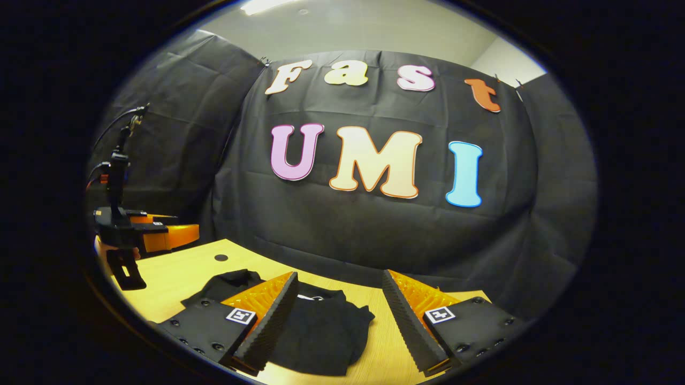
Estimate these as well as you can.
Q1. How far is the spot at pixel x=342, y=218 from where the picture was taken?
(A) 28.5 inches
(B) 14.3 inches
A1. A

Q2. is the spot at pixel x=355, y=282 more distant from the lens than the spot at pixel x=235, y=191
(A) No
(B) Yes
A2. A

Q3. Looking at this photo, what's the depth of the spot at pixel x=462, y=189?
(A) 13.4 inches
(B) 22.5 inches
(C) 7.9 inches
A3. B

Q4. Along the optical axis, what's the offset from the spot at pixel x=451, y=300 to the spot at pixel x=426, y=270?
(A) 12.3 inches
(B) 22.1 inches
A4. B

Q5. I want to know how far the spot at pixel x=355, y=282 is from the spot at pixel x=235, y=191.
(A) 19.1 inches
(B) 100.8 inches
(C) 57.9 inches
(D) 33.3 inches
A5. D

